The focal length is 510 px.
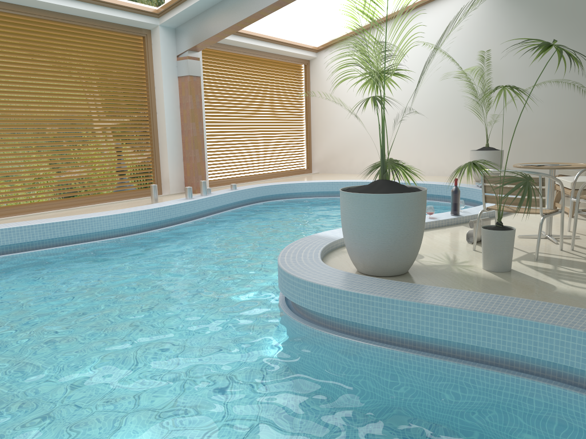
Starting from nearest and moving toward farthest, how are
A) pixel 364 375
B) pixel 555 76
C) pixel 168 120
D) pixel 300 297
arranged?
1. pixel 364 375
2. pixel 300 297
3. pixel 168 120
4. pixel 555 76

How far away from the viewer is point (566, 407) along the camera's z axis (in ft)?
8.04

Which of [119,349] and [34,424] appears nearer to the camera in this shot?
[34,424]

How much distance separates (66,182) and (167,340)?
19.4 feet

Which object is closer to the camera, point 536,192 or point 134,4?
point 536,192

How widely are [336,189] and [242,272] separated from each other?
586 centimetres

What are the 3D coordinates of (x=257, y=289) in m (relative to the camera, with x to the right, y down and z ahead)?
(-0.31, 0.61, 4.45)

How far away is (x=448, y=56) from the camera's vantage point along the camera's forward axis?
1090 cm

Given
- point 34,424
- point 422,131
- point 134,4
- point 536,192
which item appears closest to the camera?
point 34,424

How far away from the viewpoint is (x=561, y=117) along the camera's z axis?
34.2 ft

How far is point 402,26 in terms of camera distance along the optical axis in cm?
1198

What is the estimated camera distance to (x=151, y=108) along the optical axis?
30.7 feet

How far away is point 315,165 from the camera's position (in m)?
13.9

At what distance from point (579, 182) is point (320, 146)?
8.31 meters

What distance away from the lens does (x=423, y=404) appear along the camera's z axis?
2.50 metres

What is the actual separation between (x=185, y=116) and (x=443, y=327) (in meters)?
7.67

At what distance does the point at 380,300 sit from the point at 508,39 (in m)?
9.64

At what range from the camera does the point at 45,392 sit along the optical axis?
8.95 ft

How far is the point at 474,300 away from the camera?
300 centimetres

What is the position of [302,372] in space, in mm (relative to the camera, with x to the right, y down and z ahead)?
(53, 870, 2873)

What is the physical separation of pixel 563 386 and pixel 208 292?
2783 mm

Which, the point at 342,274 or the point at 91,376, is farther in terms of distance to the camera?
the point at 342,274

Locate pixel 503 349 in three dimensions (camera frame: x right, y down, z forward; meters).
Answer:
(1.15, 0.71, 2.78)
